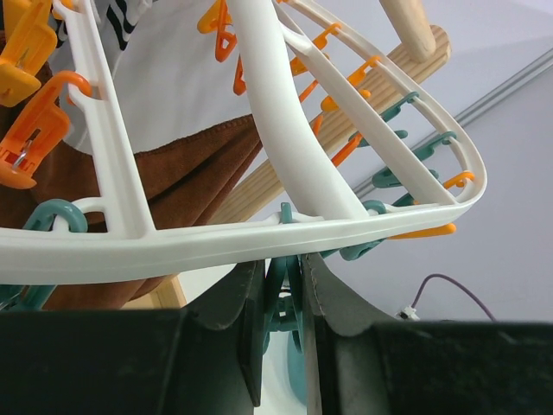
* **the teal clip at [282, 307] depth value (cm):** 12.3
* **which nearer the spot at pixel [355, 217] or the spot at pixel [198, 138]:** spot at pixel [355, 217]
* **the spot at pixel [200, 185] camera range (cm):** 27.5
* **the spot at pixel [190, 231] distance from the teal clip at [282, 307] (cm):** 4.8
* **distance between the spot at pixel [198, 138] and the spot at pixel [118, 259] (cm):** 18.2
* **the spot at pixel [355, 217] distance from the spot at pixel [102, 142] (cm):** 9.2
* **the spot at pixel [200, 185] to the spot at pixel [283, 105] dist (cm):** 14.6
* **depth to the spot at pixel [190, 231] (cm):** 9.7
